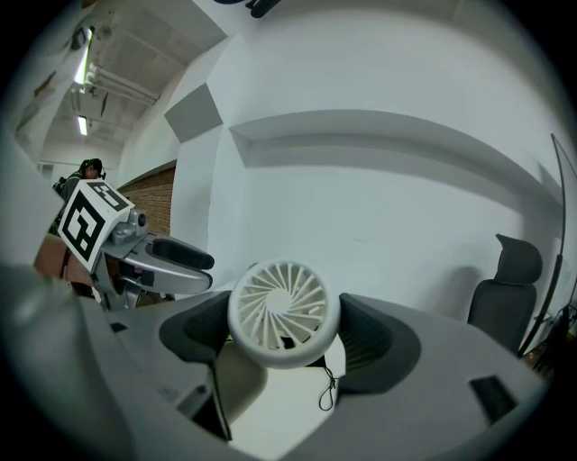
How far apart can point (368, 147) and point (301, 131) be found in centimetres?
29.1

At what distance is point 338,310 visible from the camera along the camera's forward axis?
0.221 feet

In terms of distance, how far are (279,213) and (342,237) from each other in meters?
0.287

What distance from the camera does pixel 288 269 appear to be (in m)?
0.081

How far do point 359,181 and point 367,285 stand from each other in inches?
16.58

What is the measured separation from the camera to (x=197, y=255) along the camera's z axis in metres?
0.180

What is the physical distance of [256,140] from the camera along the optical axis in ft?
2.112

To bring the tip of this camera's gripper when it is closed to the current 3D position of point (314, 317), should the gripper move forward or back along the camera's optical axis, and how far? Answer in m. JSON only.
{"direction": "back", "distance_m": 0.045}

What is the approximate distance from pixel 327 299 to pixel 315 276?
0.014 m

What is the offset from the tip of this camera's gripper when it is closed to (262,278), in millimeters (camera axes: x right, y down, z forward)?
(-10, -21, -25)

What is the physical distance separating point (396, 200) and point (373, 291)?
1.222ft

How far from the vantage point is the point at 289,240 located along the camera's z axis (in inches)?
23.59

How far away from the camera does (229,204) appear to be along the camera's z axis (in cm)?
62.4

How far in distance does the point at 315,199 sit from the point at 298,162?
18.5cm

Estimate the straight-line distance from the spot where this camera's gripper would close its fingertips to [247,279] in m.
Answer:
0.040

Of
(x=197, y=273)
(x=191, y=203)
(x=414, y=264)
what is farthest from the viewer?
(x=191, y=203)

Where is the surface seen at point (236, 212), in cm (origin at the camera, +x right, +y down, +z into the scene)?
(-27.2, -7.8, 67.7)

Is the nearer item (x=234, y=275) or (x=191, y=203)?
(x=191, y=203)

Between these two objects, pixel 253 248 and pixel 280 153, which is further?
pixel 253 248

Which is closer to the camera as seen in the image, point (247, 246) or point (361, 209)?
point (361, 209)

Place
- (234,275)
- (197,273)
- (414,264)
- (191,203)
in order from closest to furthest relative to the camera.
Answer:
(197,273)
(414,264)
(191,203)
(234,275)

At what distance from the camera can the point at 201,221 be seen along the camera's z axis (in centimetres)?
54.5

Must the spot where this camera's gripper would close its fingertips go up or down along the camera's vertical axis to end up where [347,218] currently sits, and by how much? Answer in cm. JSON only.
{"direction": "up", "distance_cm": 9.1}

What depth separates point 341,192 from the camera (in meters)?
0.514

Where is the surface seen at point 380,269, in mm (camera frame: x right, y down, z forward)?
(358, 165, 467)

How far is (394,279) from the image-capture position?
44.5cm

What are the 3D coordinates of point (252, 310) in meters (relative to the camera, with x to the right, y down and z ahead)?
(-0.020, 0.046, 0.068)
